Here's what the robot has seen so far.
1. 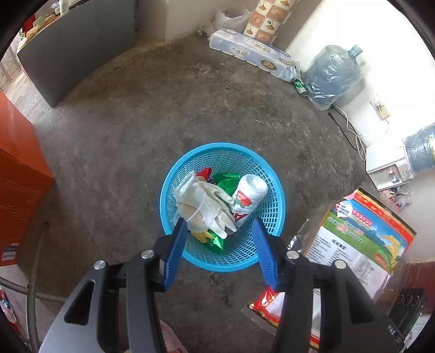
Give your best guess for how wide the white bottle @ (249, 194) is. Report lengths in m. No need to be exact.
~0.06 meters.
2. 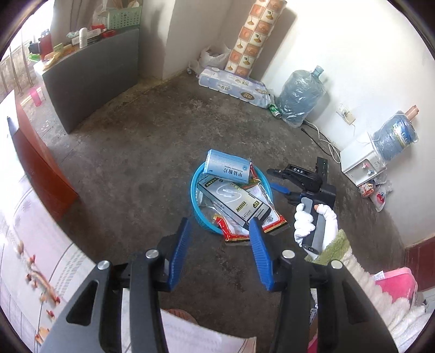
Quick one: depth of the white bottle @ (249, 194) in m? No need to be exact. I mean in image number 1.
~0.34 meters.
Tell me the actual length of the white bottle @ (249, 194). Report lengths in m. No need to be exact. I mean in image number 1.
~0.09 meters.
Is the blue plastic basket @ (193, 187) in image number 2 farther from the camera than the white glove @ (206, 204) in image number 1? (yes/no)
Yes.
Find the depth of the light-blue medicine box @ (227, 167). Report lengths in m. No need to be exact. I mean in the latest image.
~0.48 meters.
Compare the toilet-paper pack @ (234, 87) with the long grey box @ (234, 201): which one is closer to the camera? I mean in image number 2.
The long grey box.
